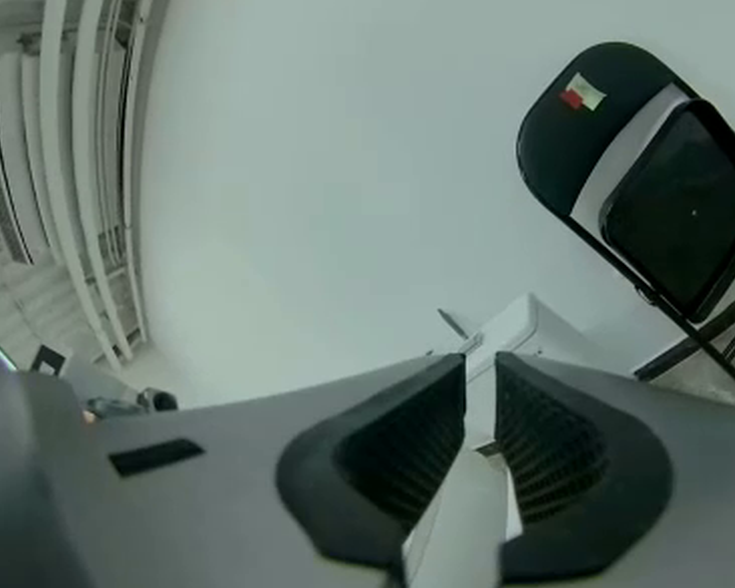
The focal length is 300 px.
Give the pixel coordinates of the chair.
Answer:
(677, 203)

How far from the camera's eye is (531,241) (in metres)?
0.77

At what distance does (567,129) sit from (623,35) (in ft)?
0.99

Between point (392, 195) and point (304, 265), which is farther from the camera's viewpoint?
point (304, 265)

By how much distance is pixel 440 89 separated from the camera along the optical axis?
2.129ft

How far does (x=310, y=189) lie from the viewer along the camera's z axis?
3.457 feet

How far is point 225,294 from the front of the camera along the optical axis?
177.3cm

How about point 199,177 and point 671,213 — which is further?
point 199,177

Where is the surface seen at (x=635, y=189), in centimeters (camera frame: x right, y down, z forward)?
(53.7, -18.8, 43.1)

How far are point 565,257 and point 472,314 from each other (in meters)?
0.38

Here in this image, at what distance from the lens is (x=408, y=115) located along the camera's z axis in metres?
0.73

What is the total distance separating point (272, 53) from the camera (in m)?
0.84

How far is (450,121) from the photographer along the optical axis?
26.99 inches

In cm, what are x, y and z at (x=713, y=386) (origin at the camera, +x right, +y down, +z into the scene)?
(100.7, 39.3, 57.7)

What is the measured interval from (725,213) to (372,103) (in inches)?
39.83

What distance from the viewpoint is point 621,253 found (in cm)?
48.4

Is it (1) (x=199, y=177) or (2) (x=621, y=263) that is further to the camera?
(1) (x=199, y=177)

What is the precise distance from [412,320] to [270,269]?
2.229ft
